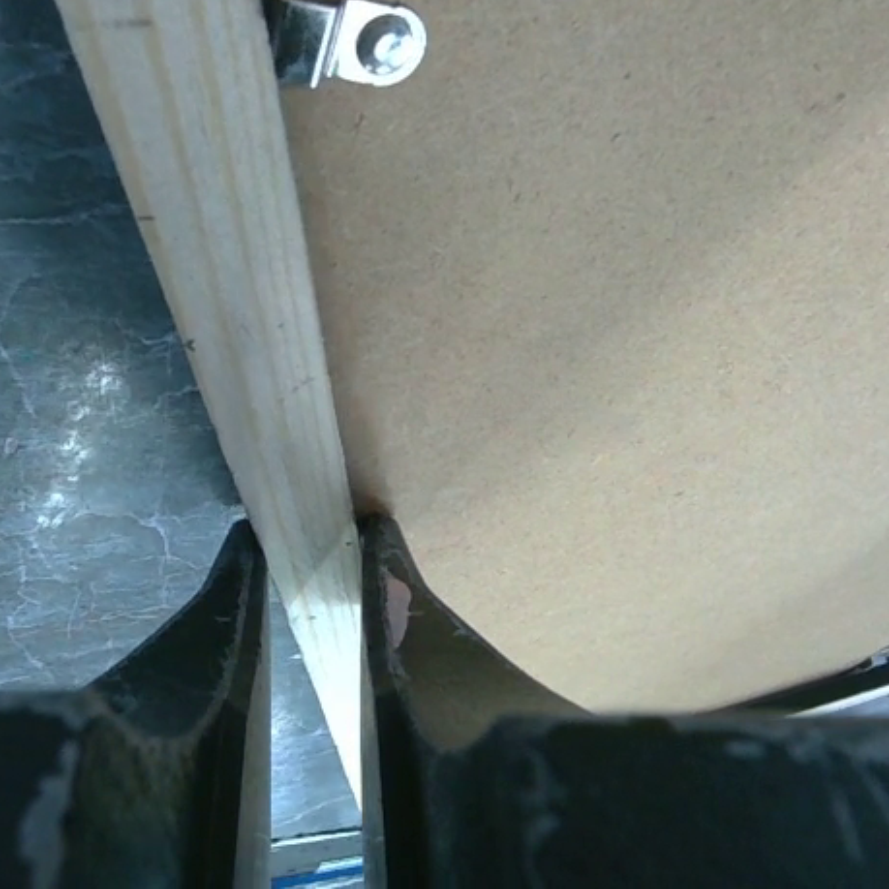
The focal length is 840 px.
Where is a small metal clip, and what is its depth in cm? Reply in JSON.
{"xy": [353, 41], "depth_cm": 8.9}
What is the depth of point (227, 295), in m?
0.104
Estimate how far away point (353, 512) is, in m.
0.160
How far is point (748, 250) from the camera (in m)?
0.130
